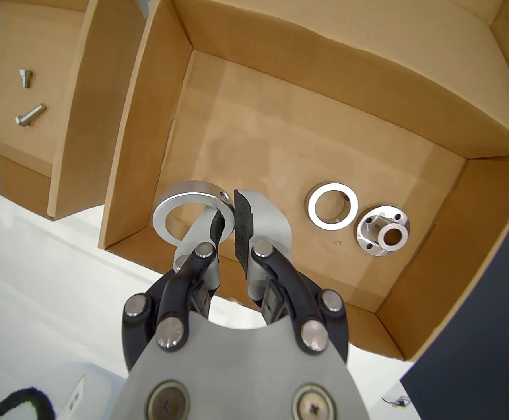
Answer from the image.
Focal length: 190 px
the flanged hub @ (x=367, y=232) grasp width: 0.05 meters
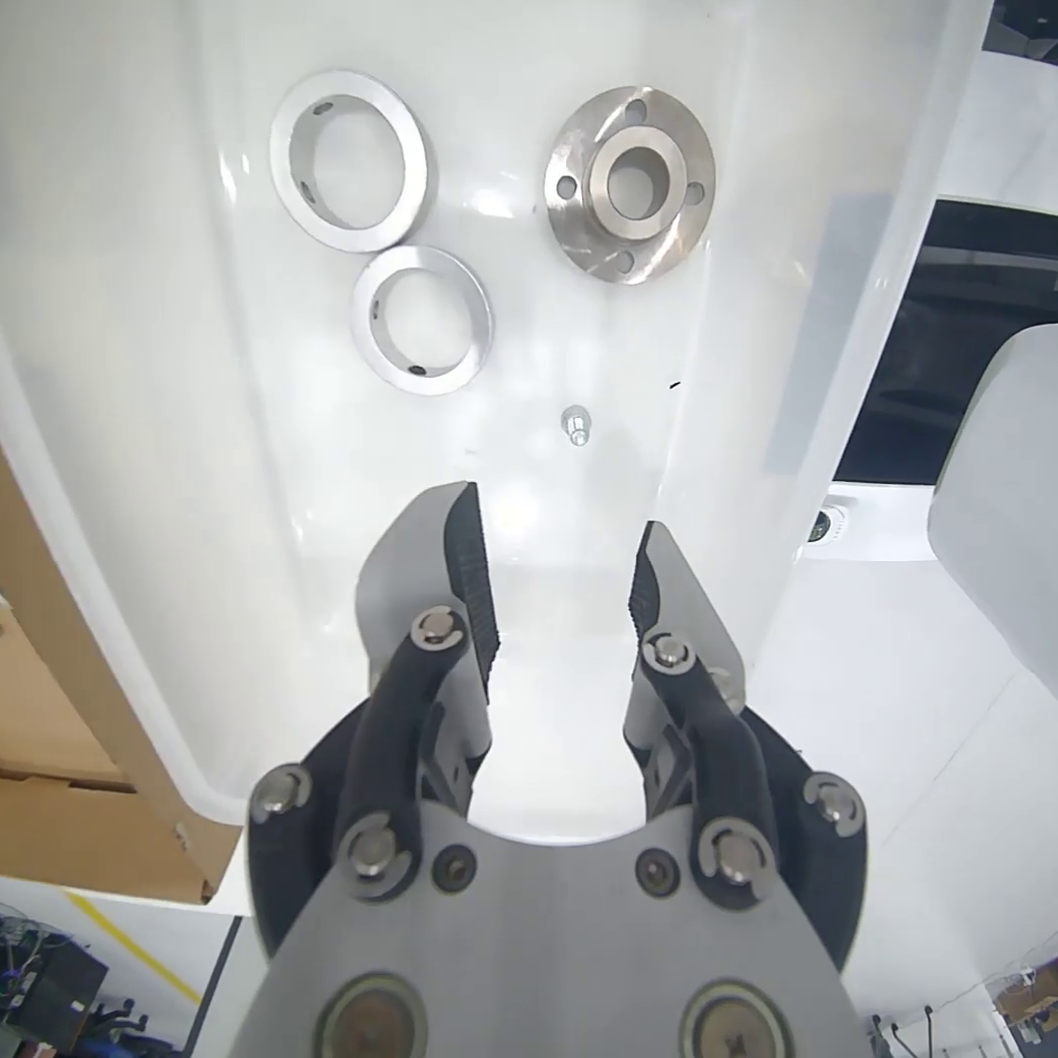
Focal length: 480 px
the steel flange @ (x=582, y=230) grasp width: 0.06 meters
